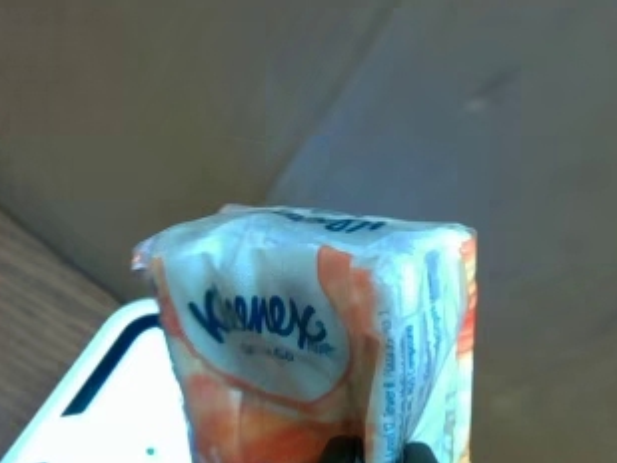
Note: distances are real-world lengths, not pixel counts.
As the crow flies, pixel <216, 106> to pixel <408, 56> is 94 millimeters.
The camera sees pixel <216, 106> at a depth of 294 millimeters.
For pixel <82, 104> versus pixel <596, 200>, the deeper object is pixel <82, 104>.
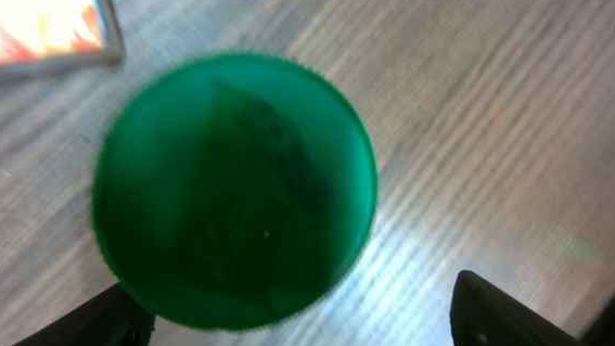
As the crow flies, pixel <386, 36> to pixel <236, 171> is 127 millimeters.
The camera sees pixel <585, 315> at a depth of 246 millimeters.
For pixel <146, 131> versus pixel <572, 210>, the deeper object is pixel <572, 210>.
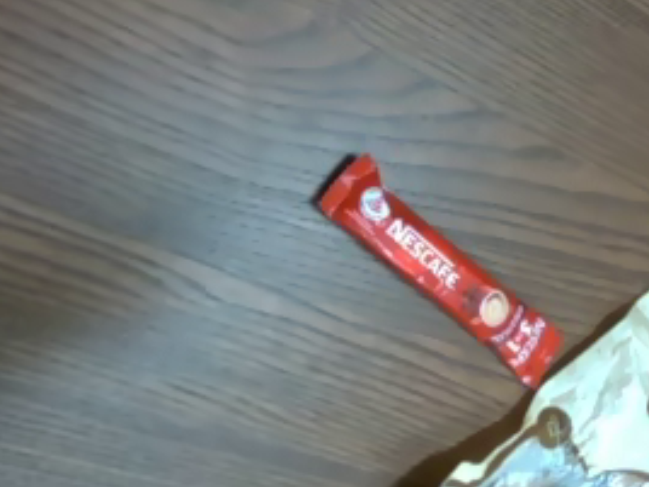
As the crow flies, pixel <243, 178> to pixel <139, 241> is 53 millimeters.
The camera sees pixel <471, 277> at a depth of 389 millimeters.
For pixel <66, 255> versus pixel <553, 253>, the deeper object is pixel <553, 253>.
